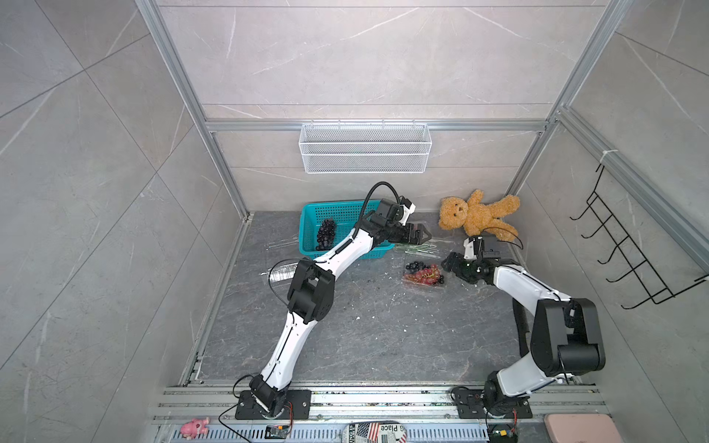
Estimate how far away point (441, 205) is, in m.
1.172
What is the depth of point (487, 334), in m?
0.888
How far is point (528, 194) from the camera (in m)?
1.082
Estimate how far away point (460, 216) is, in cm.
110.9
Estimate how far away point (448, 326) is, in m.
0.900
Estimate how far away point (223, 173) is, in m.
1.063
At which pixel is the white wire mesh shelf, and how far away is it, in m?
(324, 152), 0.900 m
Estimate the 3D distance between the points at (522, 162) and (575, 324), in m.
0.766
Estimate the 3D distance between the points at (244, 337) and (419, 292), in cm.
61.6
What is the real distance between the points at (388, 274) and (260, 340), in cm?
50.0
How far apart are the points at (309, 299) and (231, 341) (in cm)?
44.6
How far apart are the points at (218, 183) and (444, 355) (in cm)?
103.2
